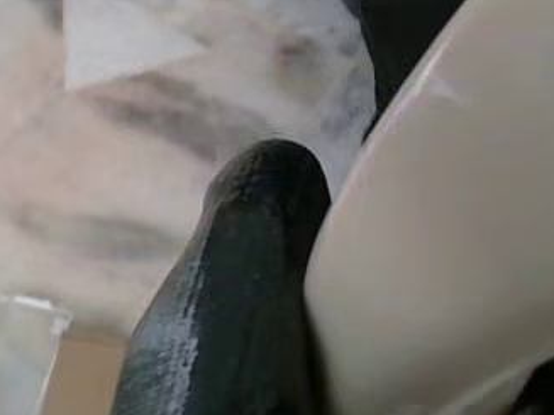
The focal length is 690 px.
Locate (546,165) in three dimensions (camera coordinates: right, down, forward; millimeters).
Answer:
(30, -5, 77)

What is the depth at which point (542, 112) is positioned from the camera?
75 mm

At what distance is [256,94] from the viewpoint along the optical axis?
91.0cm

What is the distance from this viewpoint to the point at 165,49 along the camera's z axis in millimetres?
949

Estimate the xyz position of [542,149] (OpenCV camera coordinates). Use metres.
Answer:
(0.030, -0.006, 0.076)

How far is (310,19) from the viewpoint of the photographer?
0.947 m

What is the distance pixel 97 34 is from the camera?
3.168ft

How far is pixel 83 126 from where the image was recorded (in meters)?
0.906

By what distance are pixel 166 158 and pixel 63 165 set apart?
13.6 cm

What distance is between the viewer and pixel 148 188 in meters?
0.867

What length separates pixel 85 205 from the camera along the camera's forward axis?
86.2 centimetres

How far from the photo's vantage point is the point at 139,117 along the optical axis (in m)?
0.907

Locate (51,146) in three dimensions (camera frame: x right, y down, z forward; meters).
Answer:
(-0.298, -0.081, 0.897)
